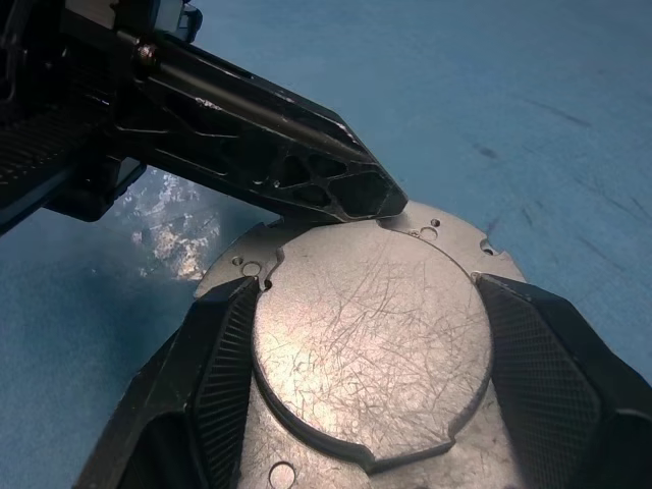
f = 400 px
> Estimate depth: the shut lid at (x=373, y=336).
0.087 metres
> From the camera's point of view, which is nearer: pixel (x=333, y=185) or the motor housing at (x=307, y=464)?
the motor housing at (x=307, y=464)
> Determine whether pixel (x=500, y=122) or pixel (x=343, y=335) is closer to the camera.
pixel (x=343, y=335)
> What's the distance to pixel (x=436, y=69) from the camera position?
0.249 metres
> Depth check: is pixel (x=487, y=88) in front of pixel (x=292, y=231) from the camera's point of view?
no
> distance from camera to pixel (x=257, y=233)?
0.111 metres
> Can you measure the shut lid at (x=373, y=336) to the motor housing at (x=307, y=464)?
0.028 metres
